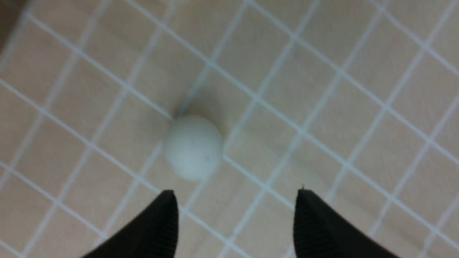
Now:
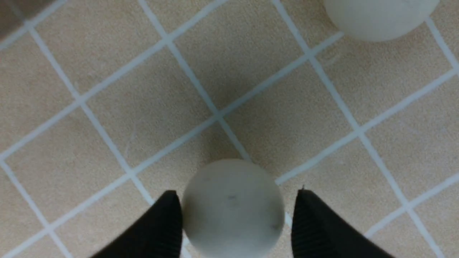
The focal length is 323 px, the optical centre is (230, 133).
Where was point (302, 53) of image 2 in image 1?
[153, 28]
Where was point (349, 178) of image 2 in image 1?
[211, 90]
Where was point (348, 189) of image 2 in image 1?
[213, 96]
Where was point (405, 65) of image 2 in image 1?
[214, 12]
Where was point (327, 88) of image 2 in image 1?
[177, 42]
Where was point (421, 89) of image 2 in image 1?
[229, 22]
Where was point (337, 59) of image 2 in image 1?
[175, 24]
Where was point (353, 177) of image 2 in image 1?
[213, 88]
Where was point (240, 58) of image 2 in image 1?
[119, 44]
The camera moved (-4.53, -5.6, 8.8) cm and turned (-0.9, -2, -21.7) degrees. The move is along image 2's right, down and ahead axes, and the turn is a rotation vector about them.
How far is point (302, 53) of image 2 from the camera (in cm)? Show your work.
Match in image 1: (153, 28)
Lens distortion: small
Without the rotation = (153, 28) rotated by (0.9, 2, 21.7) degrees = (209, 4)
Parallax in x = 209 - 302 = -93 px
Pixels from centre = 209 - 230 = -21 px
Depth = (focal length · move right - pixels from centre · move ahead) / parallax = (323 · (-4.53) - (-21) · 8.8) / (-93) = (-1463.19 - (-184.8)) / (-93) = -1278.39 / (-93) = 13.7 cm
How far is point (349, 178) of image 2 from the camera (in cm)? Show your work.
Match in image 1: (211, 90)
Lens distortion: small
Without the rotation = (211, 90) rotated by (0.9, 2, 21.7) degrees = (240, 83)
Parallax in x = 240 - 349 = -109 px
Pixels from centre = 240 - 230 = 10 px
Depth = (focal length · move right - pixels from centre · move ahead) / parallax = (323 · (-4.53) - 10 · 8.8) / (-109) = (-1463.19 - 88) / (-109) = -1551.19 / (-109) = 14.2 cm
